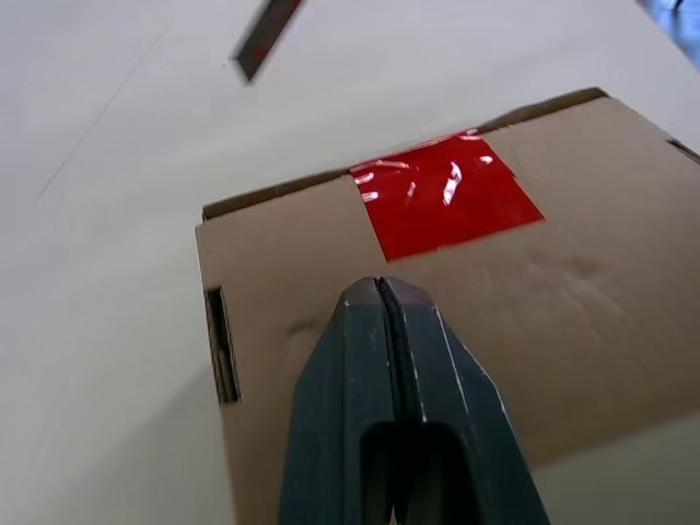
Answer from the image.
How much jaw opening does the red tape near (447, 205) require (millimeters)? 44 mm.
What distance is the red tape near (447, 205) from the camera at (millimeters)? 121 mm.
